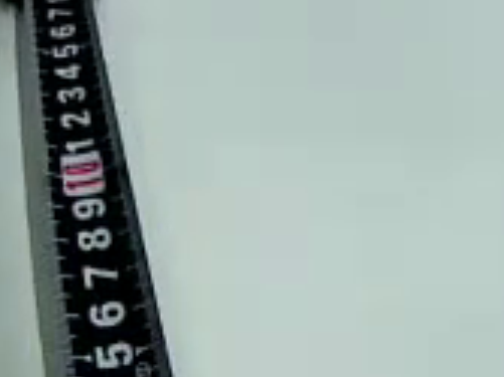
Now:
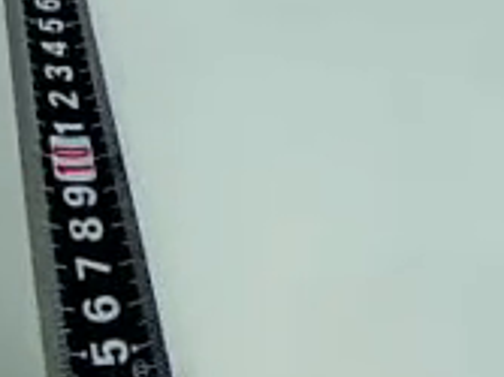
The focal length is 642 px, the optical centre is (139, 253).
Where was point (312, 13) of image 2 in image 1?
[364, 161]
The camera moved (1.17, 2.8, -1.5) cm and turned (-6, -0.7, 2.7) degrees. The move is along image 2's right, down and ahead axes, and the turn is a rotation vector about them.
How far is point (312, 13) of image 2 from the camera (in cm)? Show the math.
Match in image 1: (364, 161)
Lens distortion: too large to triangulate
Depth: about 19.2 cm
